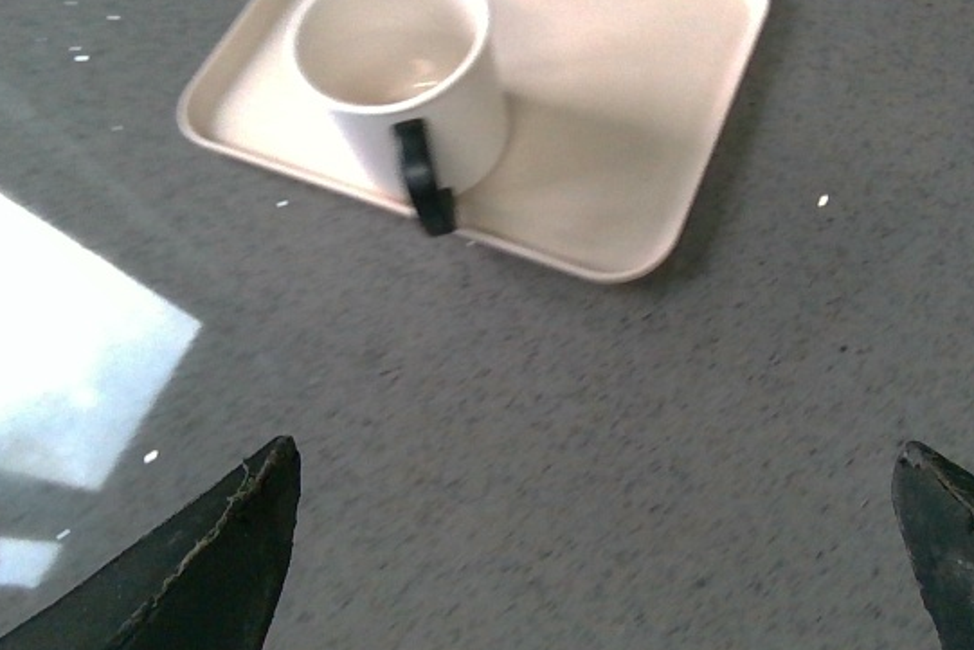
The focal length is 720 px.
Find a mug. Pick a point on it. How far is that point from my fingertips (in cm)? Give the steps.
Where the fingertips would meet: at (595, 461), depth ~ 10.0 cm
Mug: at (391, 35), depth ~ 37.1 cm
Forward = object depth - fingertip depth = 37.1 - 10.0 = 27.1 cm
Right of the fingertips ~ -8.4 cm
Down from the fingertips ~ -16.0 cm
Straight-line distance = sqrt(forward**2 + right**2 + down**2) = sqrt(27.1**2 + (-8.4)**2 + (-16.0)**2) = 32.6 cm
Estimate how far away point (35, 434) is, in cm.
35.9
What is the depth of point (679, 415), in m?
0.33
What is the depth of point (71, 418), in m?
0.36
